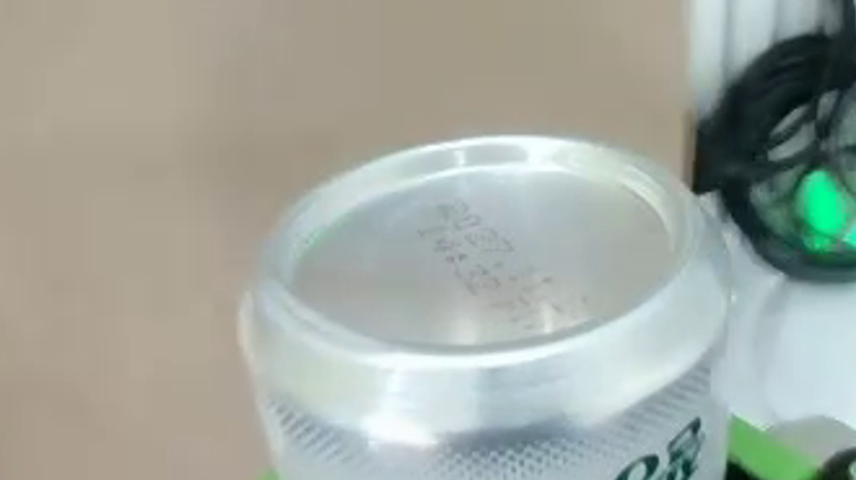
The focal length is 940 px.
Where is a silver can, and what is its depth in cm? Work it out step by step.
Position in the image: (488, 317)
Endpoints: (265, 427), (716, 399)
Apparent size = sqrt((716 - 265)^2 + (427 - 399)^2) = 452 px
Real size ≈ 4.8 cm
Depth = focal length * real size / apparent size = 940 * 4.8 / 452 = 10.0 cm
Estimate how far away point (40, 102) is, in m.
0.34
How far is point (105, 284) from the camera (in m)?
0.37
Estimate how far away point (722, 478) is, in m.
0.11
